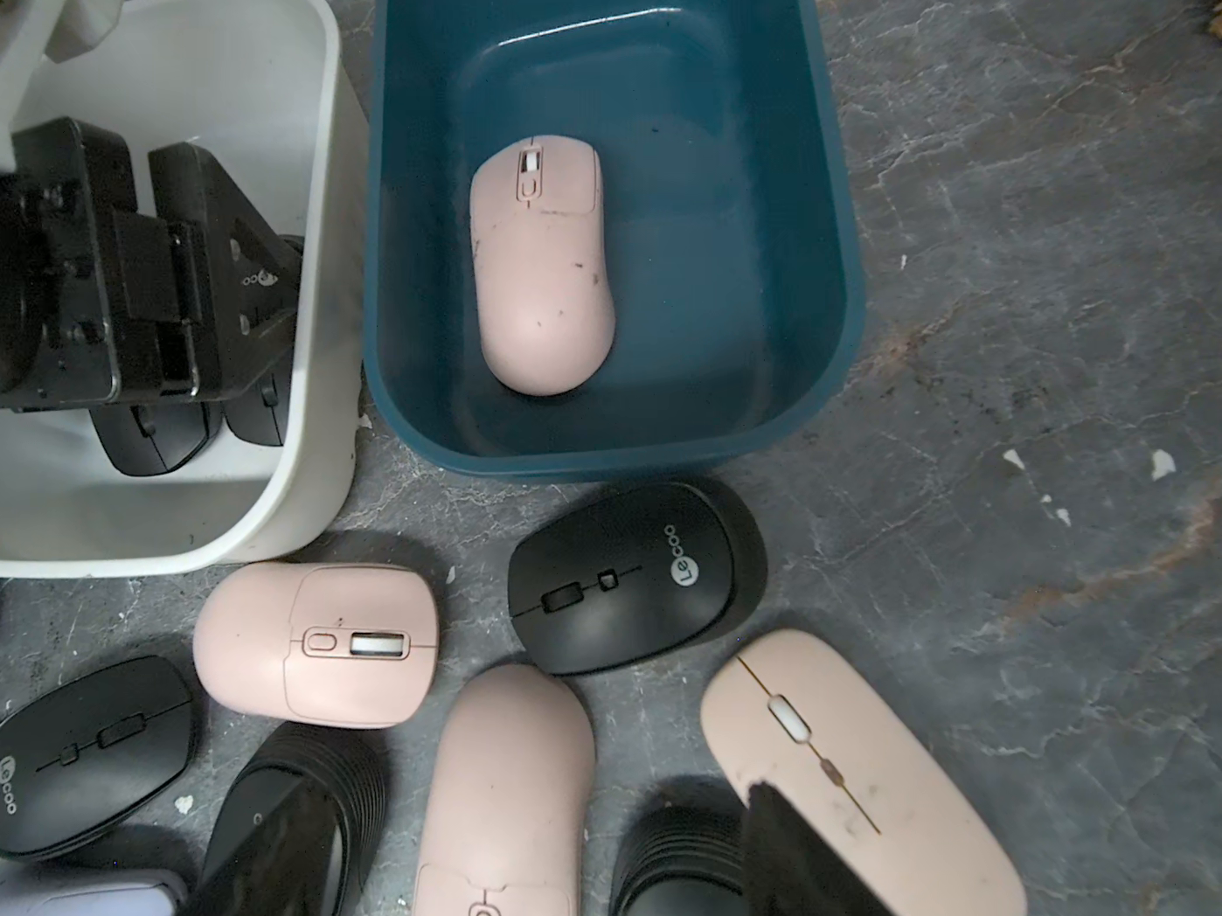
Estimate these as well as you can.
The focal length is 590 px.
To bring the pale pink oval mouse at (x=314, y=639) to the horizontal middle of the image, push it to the right.
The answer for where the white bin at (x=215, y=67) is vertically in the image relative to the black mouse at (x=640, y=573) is up.
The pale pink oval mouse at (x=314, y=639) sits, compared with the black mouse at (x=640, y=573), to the left in the photo.
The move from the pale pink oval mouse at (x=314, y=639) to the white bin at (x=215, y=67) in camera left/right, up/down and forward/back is 8 cm to the left, 24 cm up and 7 cm forward.
